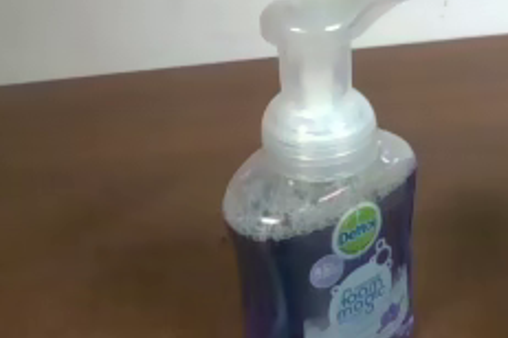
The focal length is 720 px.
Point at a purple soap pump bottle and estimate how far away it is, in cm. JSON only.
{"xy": [319, 194], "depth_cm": 25.5}
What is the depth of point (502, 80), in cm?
53.7
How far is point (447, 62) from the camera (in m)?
0.576
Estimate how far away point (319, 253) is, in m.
0.262
